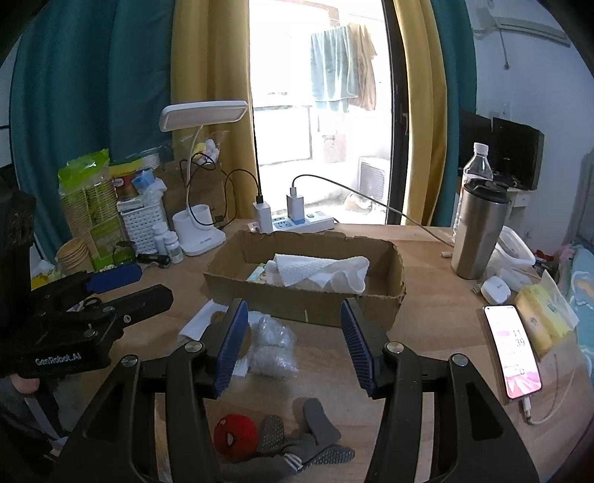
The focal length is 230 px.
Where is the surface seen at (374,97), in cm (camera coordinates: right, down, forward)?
(58.0, -103.3, 131.7)

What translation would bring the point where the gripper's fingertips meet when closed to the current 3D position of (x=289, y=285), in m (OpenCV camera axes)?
(-0.005, 0.012, 0.126)

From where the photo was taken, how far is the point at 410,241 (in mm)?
447

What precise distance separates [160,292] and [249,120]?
0.55 meters

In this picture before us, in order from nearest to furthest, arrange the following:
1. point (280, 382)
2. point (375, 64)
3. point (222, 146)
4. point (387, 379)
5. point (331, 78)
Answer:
point (387, 379) → point (280, 382) → point (222, 146) → point (375, 64) → point (331, 78)

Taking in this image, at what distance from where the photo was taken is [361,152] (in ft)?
5.71

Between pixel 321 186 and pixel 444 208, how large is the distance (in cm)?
145.5

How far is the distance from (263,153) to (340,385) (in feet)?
7.10

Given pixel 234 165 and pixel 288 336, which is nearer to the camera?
pixel 288 336

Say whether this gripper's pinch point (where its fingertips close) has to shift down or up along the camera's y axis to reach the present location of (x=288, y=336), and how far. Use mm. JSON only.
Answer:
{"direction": "down", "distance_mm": 67}

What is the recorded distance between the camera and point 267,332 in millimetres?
240

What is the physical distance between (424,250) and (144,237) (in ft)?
1.96

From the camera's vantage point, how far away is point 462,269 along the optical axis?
318 mm

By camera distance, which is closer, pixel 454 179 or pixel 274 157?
pixel 454 179

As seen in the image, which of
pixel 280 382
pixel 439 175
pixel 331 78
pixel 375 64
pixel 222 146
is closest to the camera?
pixel 280 382

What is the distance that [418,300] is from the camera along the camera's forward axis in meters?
0.30

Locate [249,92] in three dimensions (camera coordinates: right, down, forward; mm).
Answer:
(-119, -408, 519)

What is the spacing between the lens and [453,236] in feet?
1.39

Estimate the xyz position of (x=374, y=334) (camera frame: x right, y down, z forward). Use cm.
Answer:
(3.4, 3.9, 8.7)

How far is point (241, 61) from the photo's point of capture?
45.1 centimetres

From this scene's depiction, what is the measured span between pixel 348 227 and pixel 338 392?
382 mm

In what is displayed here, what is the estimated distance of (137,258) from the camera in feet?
1.40

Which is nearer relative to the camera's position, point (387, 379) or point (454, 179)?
point (387, 379)

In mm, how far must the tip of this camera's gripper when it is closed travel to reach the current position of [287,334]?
130

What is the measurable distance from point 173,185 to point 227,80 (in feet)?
1.06

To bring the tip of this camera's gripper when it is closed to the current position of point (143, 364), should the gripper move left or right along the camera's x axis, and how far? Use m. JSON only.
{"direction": "left", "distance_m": 0.059}

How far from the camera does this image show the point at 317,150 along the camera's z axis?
199.5cm
